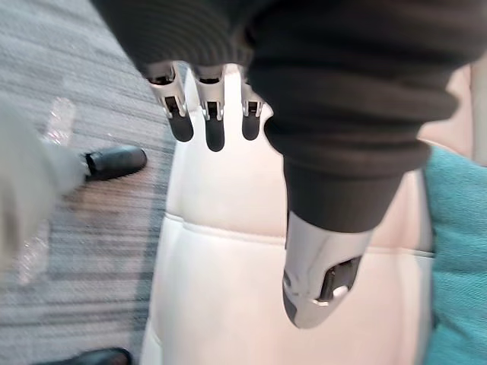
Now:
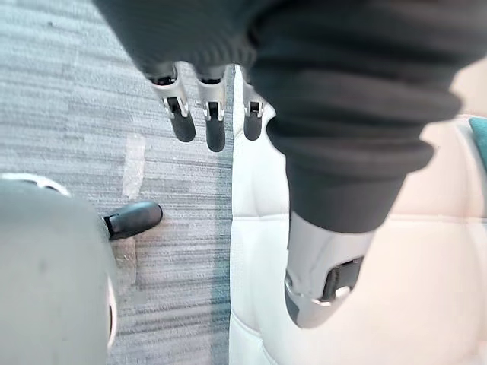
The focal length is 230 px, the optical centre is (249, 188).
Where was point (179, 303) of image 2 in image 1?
[96, 297]
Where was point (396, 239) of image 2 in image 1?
hidden
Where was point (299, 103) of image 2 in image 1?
on the gripper
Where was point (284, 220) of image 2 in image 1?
[195, 231]
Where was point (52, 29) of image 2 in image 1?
out of view
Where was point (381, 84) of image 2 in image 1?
on the gripper
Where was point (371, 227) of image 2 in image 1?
on the gripper
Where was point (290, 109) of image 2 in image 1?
on the gripper
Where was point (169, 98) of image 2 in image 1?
on the gripper
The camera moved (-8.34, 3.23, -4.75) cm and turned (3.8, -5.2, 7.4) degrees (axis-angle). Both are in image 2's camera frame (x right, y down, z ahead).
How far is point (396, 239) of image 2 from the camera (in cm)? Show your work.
In image 1: hidden, so can't triangulate
Depth ≈ 28.4 cm
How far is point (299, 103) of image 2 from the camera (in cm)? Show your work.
In image 1: it moves with the camera, so can't triangulate
Depth ≈ 5.1 cm
